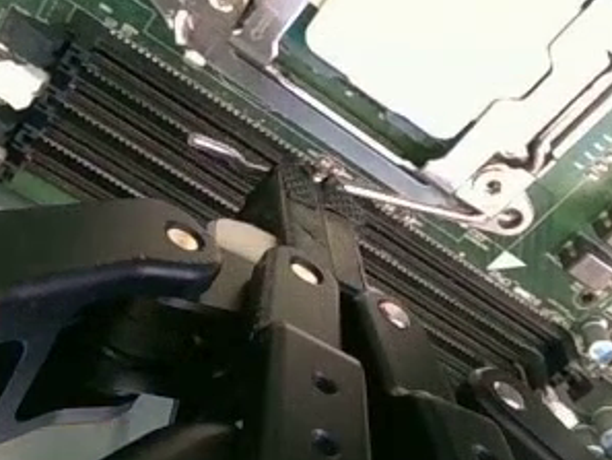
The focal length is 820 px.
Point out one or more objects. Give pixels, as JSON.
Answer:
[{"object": "thin wire lever", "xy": [400, 203]}]

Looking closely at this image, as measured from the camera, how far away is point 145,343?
0.346 ft

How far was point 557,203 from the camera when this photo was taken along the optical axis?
0.188m

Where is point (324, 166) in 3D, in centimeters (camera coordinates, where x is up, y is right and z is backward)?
(1.4, 0.4, -18.2)

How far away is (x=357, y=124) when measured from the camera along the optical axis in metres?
0.176

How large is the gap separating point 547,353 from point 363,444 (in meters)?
0.131

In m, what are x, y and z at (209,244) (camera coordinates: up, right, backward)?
(-0.002, -0.014, -0.114)

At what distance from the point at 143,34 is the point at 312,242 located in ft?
0.202

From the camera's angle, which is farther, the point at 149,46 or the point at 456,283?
the point at 456,283

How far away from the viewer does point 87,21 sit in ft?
0.534

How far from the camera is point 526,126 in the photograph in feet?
0.562

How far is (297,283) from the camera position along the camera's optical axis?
116mm

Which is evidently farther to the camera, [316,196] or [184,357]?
[316,196]

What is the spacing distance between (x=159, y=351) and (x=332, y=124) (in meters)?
0.083

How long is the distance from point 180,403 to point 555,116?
102 millimetres

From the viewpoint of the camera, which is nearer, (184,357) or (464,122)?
(184,357)

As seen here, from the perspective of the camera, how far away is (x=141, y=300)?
103 mm

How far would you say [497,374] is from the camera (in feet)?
0.414
